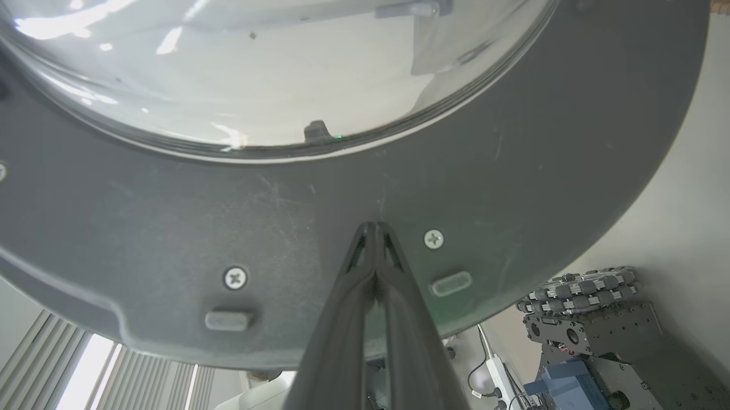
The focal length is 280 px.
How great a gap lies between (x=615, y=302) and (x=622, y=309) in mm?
16

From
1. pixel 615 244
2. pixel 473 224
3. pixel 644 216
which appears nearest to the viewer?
pixel 473 224

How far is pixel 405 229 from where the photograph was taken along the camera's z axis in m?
0.144

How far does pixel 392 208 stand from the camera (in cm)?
14.9

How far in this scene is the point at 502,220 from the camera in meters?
0.145

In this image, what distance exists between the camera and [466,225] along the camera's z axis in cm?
14.4

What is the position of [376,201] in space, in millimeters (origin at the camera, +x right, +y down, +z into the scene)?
(7, -12, 150)

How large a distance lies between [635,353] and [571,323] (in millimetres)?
92

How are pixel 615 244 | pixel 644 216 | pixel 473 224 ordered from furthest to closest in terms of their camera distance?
pixel 615 244, pixel 644 216, pixel 473 224

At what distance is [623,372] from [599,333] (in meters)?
0.055

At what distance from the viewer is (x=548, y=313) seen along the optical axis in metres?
0.435

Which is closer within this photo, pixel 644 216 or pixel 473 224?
pixel 473 224

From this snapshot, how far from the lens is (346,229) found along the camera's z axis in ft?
0.472

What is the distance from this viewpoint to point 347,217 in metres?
0.147

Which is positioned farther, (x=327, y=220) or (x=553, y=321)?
(x=553, y=321)

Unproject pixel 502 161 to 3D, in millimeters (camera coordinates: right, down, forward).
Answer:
(77, -35, 153)

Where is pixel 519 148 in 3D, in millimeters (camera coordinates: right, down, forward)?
(87, -42, 154)

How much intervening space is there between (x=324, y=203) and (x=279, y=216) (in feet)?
0.081

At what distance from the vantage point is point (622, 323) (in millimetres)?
386

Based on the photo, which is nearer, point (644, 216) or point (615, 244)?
point (644, 216)

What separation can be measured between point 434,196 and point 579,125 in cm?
9.3

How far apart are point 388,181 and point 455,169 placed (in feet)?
0.126

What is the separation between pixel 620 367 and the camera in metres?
0.342
